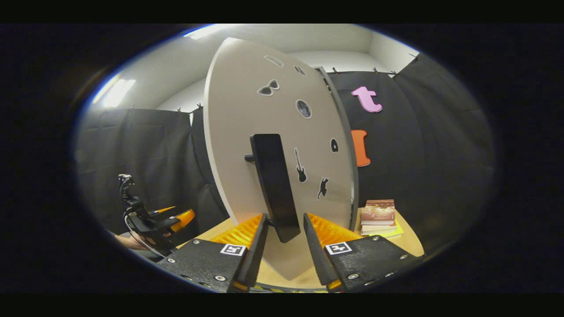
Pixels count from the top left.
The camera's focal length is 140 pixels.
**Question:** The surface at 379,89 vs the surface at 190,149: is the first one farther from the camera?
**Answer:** no

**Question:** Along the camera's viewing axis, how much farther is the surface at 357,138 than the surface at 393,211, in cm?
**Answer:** Roughly 39 cm.

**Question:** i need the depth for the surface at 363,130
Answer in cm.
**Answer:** 91 cm.

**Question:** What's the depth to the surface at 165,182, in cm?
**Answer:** Depth: 112 cm.

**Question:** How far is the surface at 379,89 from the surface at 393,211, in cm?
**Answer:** It comes to 109 cm.

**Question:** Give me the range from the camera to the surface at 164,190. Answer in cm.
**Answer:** I'd say 106 cm.

